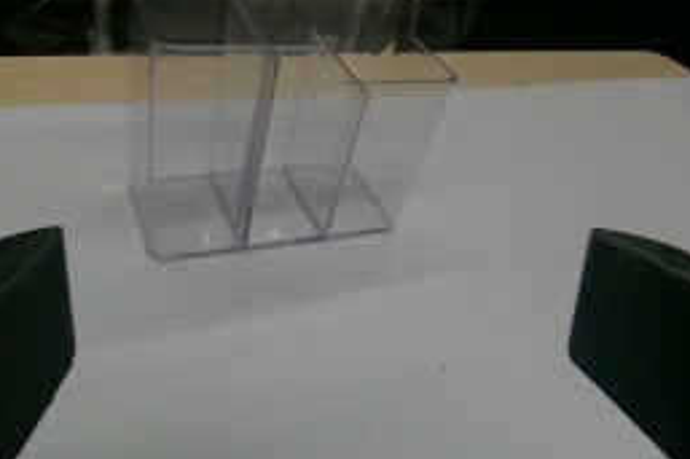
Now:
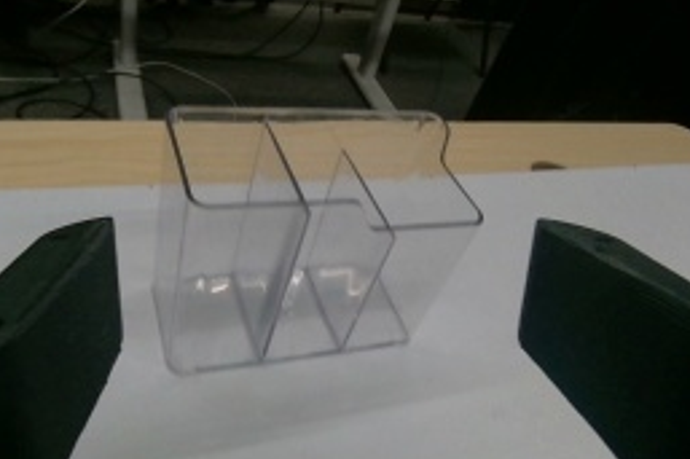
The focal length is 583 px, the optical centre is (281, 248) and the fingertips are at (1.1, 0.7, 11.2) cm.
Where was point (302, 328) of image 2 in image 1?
[282, 218]
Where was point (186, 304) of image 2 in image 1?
[163, 199]
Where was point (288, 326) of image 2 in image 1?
[268, 215]
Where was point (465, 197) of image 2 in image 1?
[438, 62]
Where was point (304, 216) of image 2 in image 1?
[272, 66]
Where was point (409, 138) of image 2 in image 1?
[379, 11]
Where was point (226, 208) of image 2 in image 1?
[192, 54]
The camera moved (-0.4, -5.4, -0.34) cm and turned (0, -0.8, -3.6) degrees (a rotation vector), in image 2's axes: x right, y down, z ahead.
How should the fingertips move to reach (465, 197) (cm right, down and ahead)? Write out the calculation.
In image 1: (438, 62)
Lens distortion: small
With the camera's turn undone = (438, 62) rotated by (0, 0.8, 3.6) degrees = (458, 72)
Parallax in y = 72 - 197 = -125 px
Pixels from centre = 72 - 248 = -176 px
Depth = (focal length × move down - pixels from centre × move ahead) / parallax = (583 × (-5.4) - (-176) × (-0.34)) / (-125) = (-3148.2 - 59.84) / (-125) = -3208.04 / (-125) = 25.7 cm
Right of the camera = (x - centre x) × depth / focal length = (465 - 281) × 25.7 / 583 = 8.1 cm
Down from the camera = (y - centre y) × depth / focal length = (197 - 248) × 25.7 / 583 = -2.2 cm
Offset = (right, down, depth) - fingertips = (8.1, -2.2, 25.7) - (1.1, 0.7, 11.2) = (7.0, -2.9, 14.5) cm
Would closing now pinch that exact spot? no
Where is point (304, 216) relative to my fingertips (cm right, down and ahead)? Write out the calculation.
In image 1: (272, 66)
Lens distortion: small
With the camera's turn undone = (272, 66) rotated by (0, 0.8, 3.6) degrees = (292, 66)
Parallax in y = 66 - 216 = -150 px
Pixels from centre = 66 - 248 = -182 px
Depth = (focal length × move down - pixels from centre × move ahead) / parallax = (583 × (-5.4) - (-182) × (-0.34)) / (-150) = (-3148.2 - 61.88) / (-150) = -3210.08 / (-150) = 21.4 cm
Right of the camera = (x - centre x) × depth / focal length = (304 - 281) × 21.4 / 583 = 0.8 cm
Down from the camera = (y - centre y) × depth / focal length = (216 - 248) × 21.4 / 583 = -1.2 cm
Offset = (right, down, depth) - fingertips = (0.8, -1.2, 21.4) - (1.1, 0.7, 11.2) = (-0.3, -1.9, 10.2) cm
Would closing now pinch that exact spot? no
